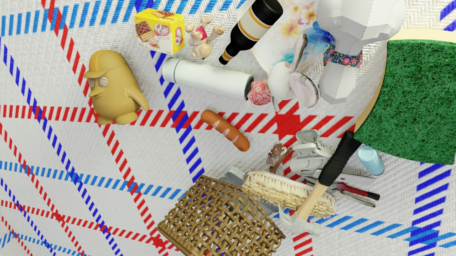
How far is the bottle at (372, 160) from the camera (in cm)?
75.7
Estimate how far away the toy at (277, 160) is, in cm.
90.0
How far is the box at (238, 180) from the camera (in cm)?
102.7
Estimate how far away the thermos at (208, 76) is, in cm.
82.6
